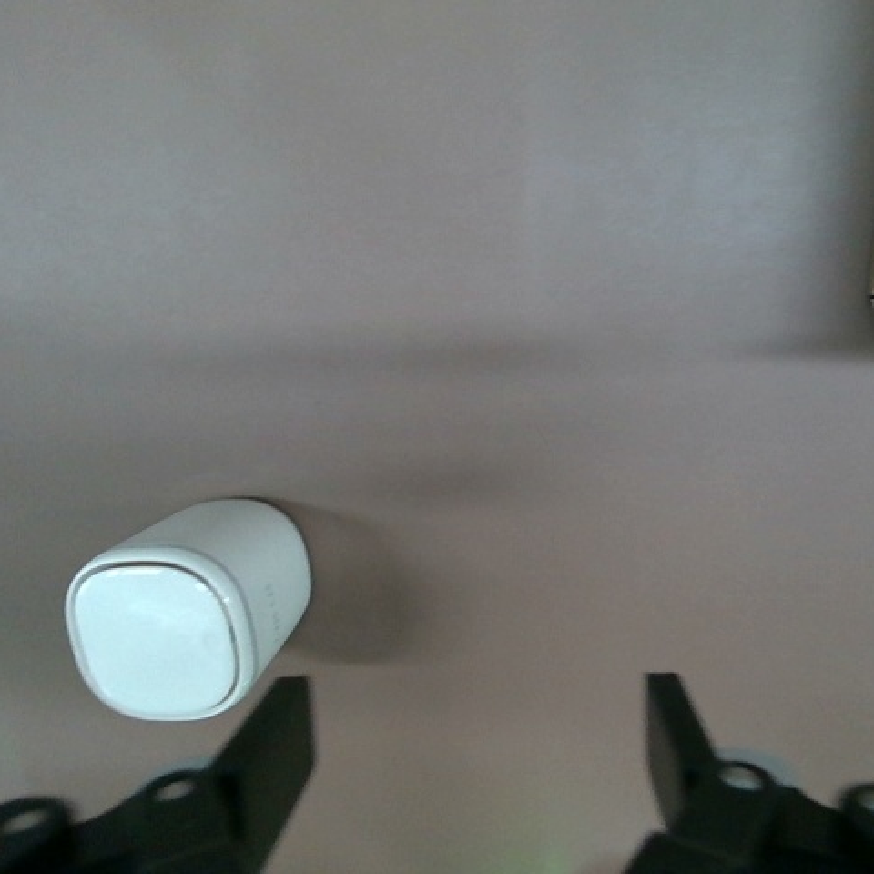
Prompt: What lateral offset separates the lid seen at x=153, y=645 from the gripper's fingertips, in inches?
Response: left: 10 in

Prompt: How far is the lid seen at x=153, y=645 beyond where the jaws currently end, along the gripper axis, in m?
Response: 0.31 m

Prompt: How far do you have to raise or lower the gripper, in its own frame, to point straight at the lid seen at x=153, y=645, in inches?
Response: down: 5 in

